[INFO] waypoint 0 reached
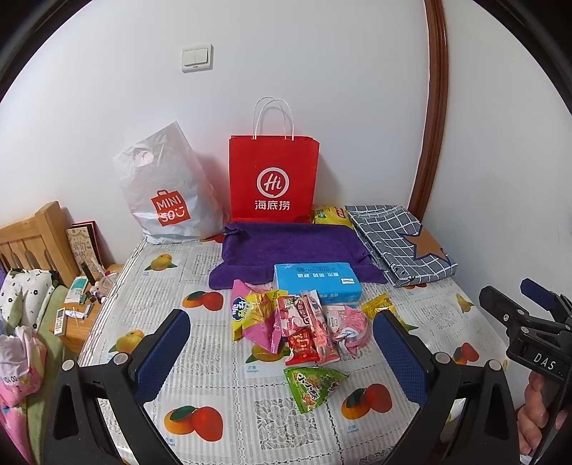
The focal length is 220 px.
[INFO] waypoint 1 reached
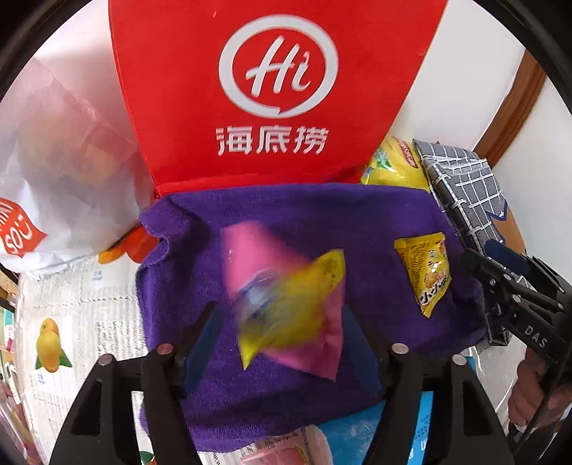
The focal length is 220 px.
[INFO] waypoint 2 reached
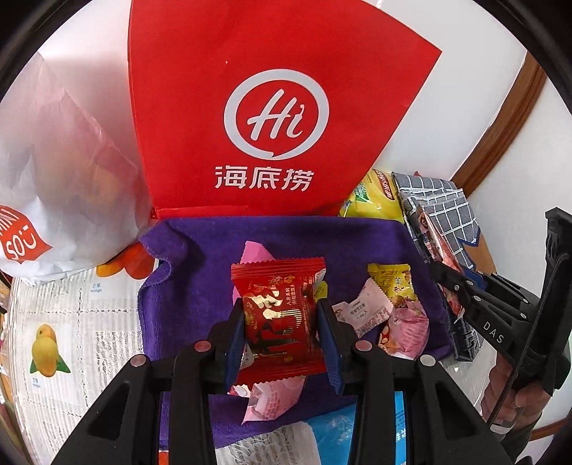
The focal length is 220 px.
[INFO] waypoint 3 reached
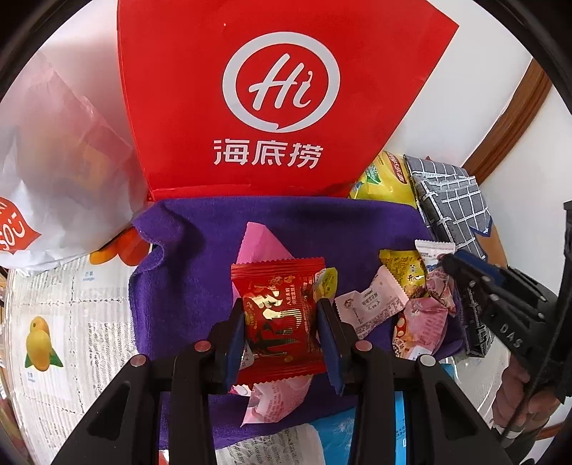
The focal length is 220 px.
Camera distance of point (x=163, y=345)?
5.4 in

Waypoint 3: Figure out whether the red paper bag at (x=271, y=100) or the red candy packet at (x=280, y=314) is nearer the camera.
The red candy packet

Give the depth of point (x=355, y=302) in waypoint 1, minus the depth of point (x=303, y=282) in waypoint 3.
3.2 in

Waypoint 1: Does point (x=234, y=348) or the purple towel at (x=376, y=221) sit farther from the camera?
The purple towel at (x=376, y=221)

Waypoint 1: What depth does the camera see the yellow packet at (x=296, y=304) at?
5.1 in

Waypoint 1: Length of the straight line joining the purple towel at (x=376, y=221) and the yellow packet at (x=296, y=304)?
6.5 in

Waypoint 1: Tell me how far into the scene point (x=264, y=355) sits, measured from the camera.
6.3 in

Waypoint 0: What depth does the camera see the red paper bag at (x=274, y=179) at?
21.8 in

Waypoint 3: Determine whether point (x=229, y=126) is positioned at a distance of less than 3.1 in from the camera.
Nope

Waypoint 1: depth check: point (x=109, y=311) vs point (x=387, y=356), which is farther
Point (x=109, y=311)

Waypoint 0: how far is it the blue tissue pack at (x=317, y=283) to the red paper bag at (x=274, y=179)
12.1 in

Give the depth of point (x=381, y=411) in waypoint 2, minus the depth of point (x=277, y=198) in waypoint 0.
-21.3 in

